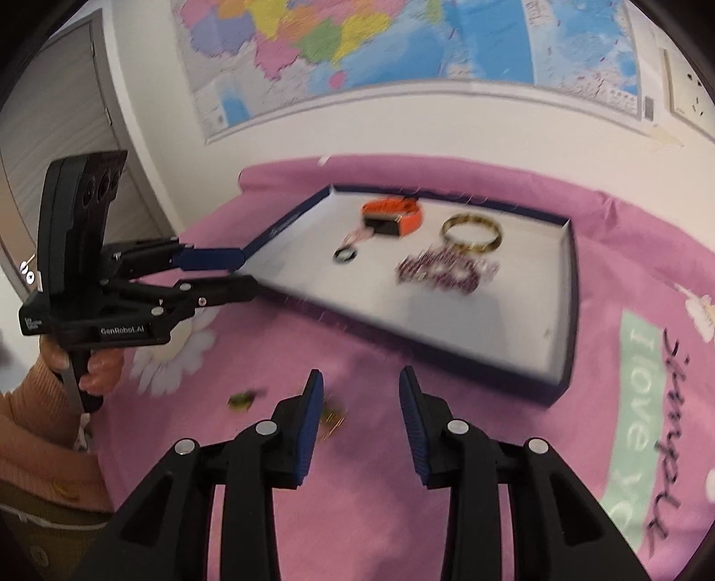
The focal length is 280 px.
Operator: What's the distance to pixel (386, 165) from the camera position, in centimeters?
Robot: 36.0 cm.
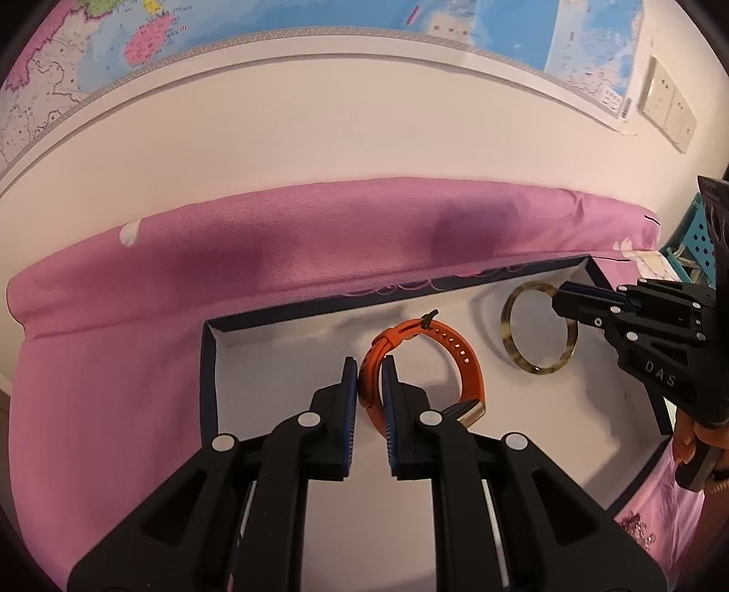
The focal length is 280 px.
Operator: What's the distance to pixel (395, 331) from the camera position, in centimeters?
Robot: 13.9 cm.
